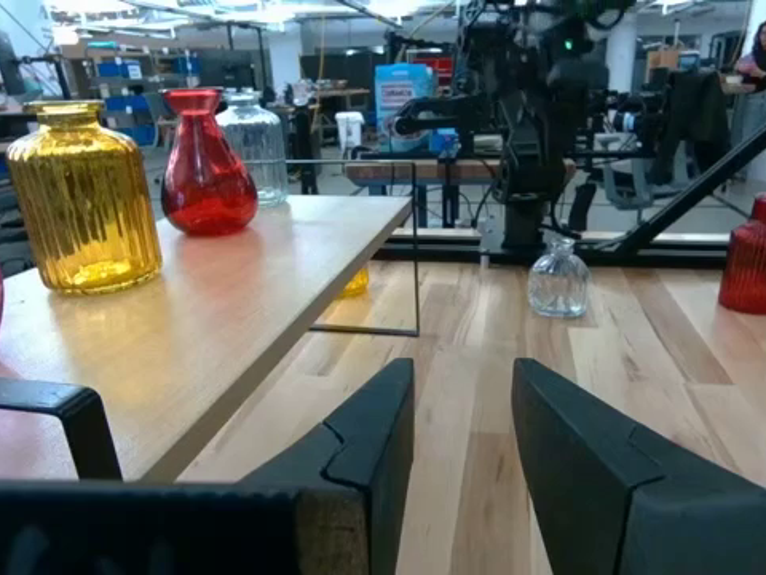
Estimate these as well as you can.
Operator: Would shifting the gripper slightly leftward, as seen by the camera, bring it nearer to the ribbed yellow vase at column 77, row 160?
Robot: yes
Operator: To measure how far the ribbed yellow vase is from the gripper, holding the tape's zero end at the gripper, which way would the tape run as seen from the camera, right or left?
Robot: left
